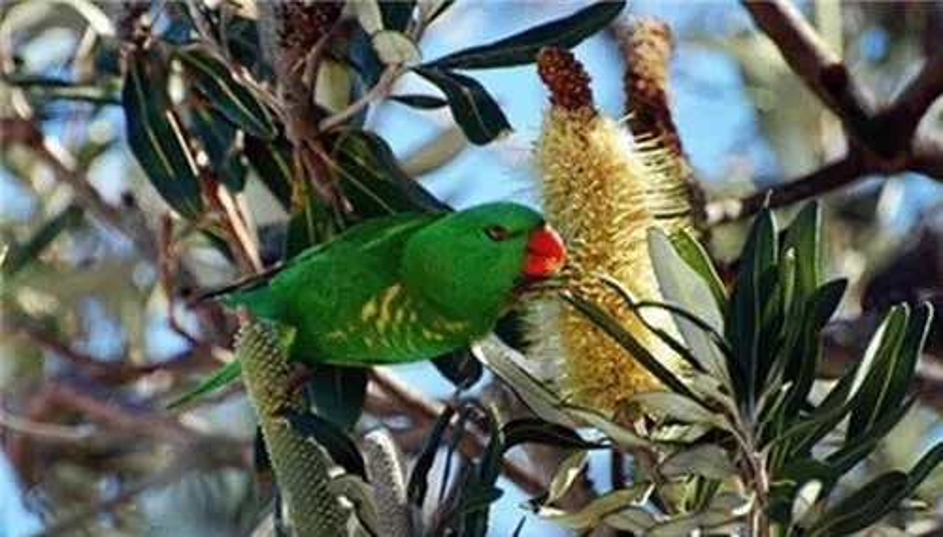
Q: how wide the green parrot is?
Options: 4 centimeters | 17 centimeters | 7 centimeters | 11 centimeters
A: 7 centimeters
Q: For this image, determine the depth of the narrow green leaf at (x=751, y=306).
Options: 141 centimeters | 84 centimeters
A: 141 centimeters
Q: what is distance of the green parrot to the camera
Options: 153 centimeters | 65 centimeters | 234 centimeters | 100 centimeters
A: 153 centimeters
